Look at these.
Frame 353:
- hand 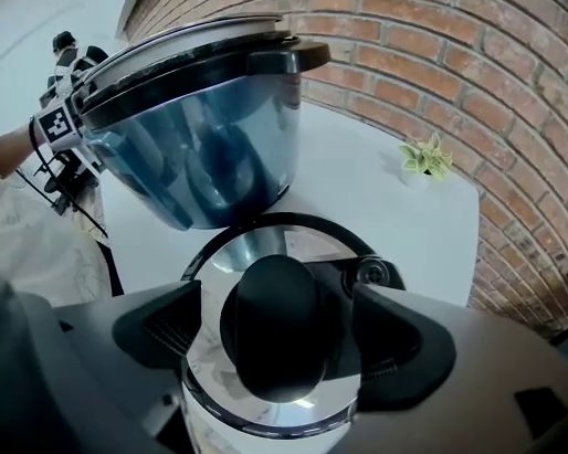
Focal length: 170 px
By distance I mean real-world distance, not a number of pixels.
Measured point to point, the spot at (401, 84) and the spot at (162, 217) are 48.9 centimetres apart.
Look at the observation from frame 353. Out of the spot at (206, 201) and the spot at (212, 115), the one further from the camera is the spot at (206, 201).
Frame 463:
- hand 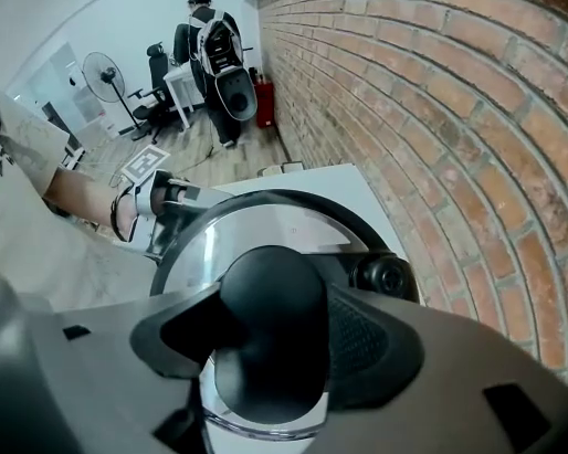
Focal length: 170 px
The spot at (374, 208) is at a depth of 45.0 centimetres.
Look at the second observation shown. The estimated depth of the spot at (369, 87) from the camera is 33.3 centimetres.
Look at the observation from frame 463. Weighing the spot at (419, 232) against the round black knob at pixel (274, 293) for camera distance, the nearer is the round black knob at pixel (274, 293).
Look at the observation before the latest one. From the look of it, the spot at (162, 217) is 17.3 centimetres from the camera.
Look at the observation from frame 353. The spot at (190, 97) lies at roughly 7.7 centimetres from the camera.
